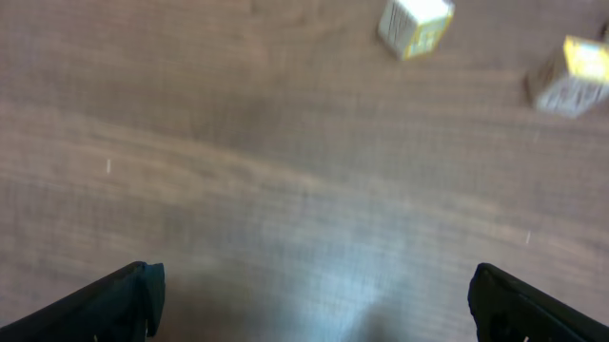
Wrist camera view: which way, up or down, to aim the gripper at the X-printed cube located at x=415, y=20?
=> Up, as the camera sees it.
Report the depth value at the X-printed cube located at x=415, y=20. I need it in millimeters.
=> The camera is 189 mm from the X-printed cube located at x=415, y=20.
Side of the X-printed cube located at x=415, y=20 with respect to the end effector: left or right?
=> Should be right.
